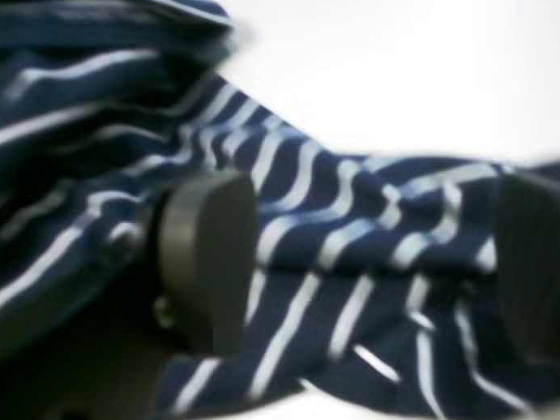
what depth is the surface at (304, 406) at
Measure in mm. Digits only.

199

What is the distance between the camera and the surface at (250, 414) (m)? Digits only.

0.209

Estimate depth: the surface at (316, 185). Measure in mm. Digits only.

239

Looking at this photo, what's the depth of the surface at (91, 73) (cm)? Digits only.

30.7

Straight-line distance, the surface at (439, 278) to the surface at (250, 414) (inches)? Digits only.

4.3

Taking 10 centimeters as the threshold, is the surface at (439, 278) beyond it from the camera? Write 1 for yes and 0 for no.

1

